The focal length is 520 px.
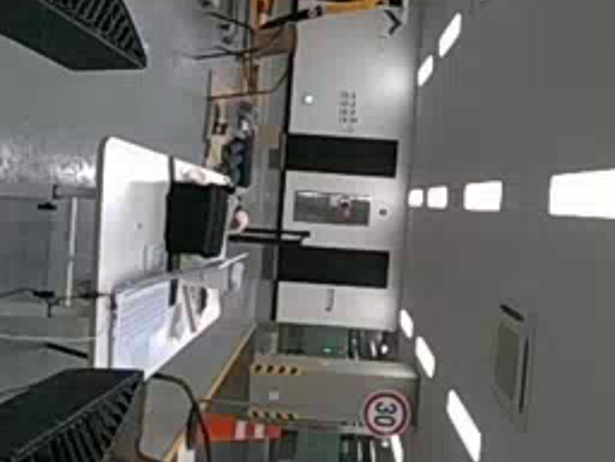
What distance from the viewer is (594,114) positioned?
118.31 inches

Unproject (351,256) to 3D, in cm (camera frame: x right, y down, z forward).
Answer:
(75.4, 42.2, 873.4)

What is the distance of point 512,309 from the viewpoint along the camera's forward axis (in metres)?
4.089

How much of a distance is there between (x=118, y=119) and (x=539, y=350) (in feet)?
10.091

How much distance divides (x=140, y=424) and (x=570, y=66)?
330.7 centimetres

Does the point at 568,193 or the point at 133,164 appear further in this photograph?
the point at 568,193

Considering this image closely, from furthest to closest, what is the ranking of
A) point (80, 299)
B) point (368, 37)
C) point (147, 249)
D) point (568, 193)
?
point (368, 37)
point (568, 193)
point (147, 249)
point (80, 299)

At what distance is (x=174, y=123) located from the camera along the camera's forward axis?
11.965 ft

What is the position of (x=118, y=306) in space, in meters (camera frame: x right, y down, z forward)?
(-0.409, 0.165, 1.159)

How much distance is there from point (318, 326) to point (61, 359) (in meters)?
6.506

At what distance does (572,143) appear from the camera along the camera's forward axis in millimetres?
3257

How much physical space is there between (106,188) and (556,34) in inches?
141.80

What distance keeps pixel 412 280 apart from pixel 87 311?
7634 millimetres

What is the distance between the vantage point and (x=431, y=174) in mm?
7591

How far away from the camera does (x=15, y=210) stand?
2010mm

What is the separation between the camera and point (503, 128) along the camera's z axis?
458.9cm

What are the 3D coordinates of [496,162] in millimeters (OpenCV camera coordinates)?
(1752, -637, 4721)

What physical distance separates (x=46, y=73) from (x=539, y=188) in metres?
3.190

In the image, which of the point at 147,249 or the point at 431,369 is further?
the point at 431,369

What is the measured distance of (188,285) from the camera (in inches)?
67.09

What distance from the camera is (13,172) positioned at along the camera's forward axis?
6.414ft

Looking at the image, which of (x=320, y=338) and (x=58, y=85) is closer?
(x=58, y=85)

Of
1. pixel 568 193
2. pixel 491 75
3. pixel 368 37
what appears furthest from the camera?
pixel 368 37
